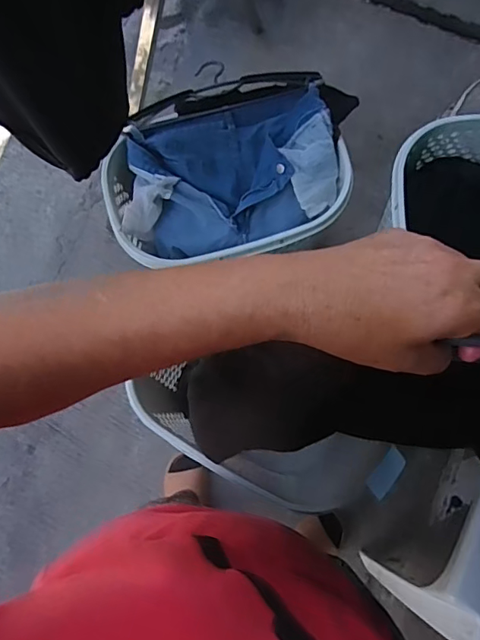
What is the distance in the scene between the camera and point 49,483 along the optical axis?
119.2 centimetres

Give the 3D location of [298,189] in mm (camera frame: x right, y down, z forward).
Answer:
(105, -232, 904)

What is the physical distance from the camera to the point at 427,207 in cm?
89.3

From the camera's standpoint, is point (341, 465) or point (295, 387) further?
point (341, 465)

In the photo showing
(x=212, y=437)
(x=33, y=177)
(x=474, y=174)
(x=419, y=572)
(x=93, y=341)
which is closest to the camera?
(x=93, y=341)

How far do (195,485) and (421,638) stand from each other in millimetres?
552

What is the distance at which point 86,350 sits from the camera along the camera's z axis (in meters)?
0.241

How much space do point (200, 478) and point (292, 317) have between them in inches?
38.56

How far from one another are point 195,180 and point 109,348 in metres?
0.752

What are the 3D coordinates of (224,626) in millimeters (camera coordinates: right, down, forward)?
(-7, 141, 233)

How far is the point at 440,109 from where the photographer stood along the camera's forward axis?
1.309 metres

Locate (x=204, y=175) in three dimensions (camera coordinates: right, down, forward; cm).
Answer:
(-6.6, -26.9, 94.8)

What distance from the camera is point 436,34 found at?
4.724ft

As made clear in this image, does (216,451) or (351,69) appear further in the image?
(351,69)

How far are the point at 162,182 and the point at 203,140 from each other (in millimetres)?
118

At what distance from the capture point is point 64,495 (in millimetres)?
1193

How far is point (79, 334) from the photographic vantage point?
242 millimetres

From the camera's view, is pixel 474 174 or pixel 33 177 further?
pixel 33 177

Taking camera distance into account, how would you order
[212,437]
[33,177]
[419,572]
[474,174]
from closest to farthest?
1. [212,437]
2. [474,174]
3. [419,572]
4. [33,177]

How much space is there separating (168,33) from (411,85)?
2.306ft

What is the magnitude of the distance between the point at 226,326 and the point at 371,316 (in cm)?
7.0

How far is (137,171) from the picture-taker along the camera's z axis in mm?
961

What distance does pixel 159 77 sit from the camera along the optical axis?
1.468 metres
